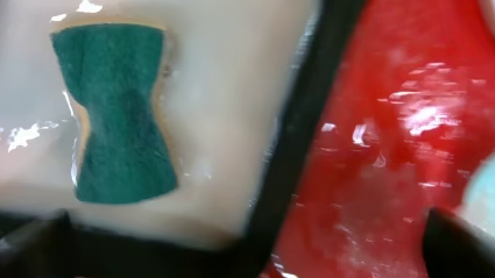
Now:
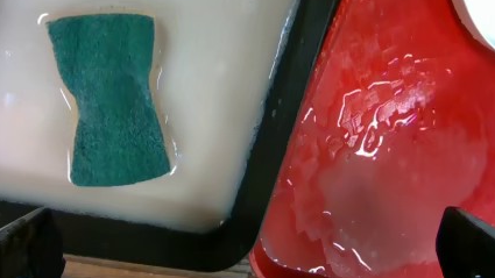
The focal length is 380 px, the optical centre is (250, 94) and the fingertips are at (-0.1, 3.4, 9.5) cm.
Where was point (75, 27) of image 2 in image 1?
[79, 39]
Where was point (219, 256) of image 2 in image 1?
[230, 277]
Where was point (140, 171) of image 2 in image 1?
[145, 188]
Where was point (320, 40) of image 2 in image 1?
[341, 51]
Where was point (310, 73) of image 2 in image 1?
[330, 87]
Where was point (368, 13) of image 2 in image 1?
[393, 20]
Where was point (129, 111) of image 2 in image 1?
[134, 127]
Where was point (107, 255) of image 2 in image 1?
[111, 277]
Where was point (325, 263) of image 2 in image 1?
out of view
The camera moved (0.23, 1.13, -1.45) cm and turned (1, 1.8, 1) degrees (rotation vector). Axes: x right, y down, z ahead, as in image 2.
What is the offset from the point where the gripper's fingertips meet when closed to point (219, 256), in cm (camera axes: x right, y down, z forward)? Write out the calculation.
In image 1: (230, 277)
Lens distortion: small
Without the rotation = (230, 277) rotated by (-1, -1.8, -1) degrees = (221, 286)
Shift in y = 286 - 256 = 30 px
Pixels from centre = 286 - 94 = 192 px
Depth = (focal length * move down - pixels from centre * move ahead) / shift = (380 * 1.13 - 192 * (-1.45)) / 30 = (429.4 - (-278.4)) / 30 = 707.8 / 30 = 23.6 cm
Right of the camera = (x - centre x) * depth / focal length = (219 - 250) * 23.6 / 380 = -1.9 cm
Down from the camera = (y - centre y) * depth / focal length = (256 - 94) * 23.6 / 380 = 10.1 cm
Offset = (right, down, depth) - fingertips = (-1.9, 10.1, 23.6) - (-0.1, 3.4, 9.5) = (-1.8, 6.7, 14.1) cm
If I closed now, would that point be between the fingertips? no
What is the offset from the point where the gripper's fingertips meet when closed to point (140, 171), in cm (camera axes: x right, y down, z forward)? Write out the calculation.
In image 1: (145, 188)
Lens distortion: small
Without the rotation = (145, 188) rotated by (-1, -1.8, -1) degrees = (133, 198)
Shift in y = 198 - 171 = 27 px
Pixels from centre = 198 - 94 = 104 px
Depth = (focal length * move down - pixels from centre * move ahead) / shift = (380 * 1.13 - 104 * (-1.45)) / 27 = (429.4 - (-150.8)) / 27 = 580.2 / 27 = 21.5 cm
Right of the camera = (x - centre x) * depth / focal length = (140 - 250) * 21.5 / 380 = -6.2 cm
Down from the camera = (y - centre y) * depth / focal length = (171 - 94) * 21.5 / 380 = 4.4 cm
Offset = (right, down, depth) - fingertips = (-6.2, 4.4, 21.5) - (-0.1, 3.4, 9.5) = (-6.1, 1.0, 12.0) cm
If I closed now, would that point be between the fingertips? no
